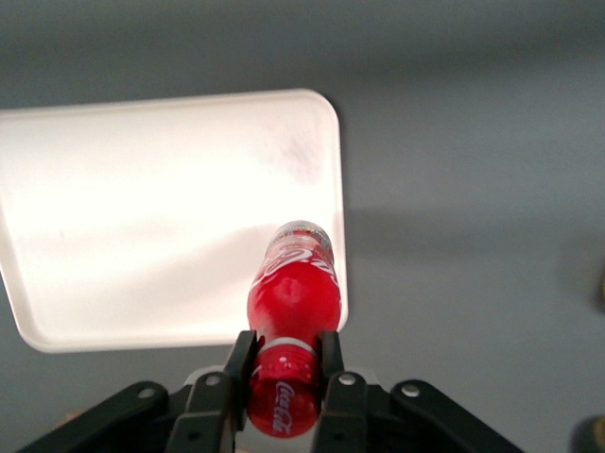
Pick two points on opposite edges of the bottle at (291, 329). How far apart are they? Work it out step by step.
True size ~ 3.7 cm
Opposite edges: (251, 329), (334, 329)
Apparent size = 334 - 251 = 83 px
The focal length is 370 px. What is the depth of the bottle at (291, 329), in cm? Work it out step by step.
Distance from the camera = focal length * true size / apparent size = 370 * 3.7 / 83 = 16.5 cm
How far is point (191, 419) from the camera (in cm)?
8.4
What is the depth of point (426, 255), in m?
0.397
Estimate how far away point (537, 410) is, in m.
0.447
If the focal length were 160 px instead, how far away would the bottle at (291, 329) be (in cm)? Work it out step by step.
Distance from the camera = focal length * true size / apparent size = 160 * 3.7 / 83 = 7.1 cm
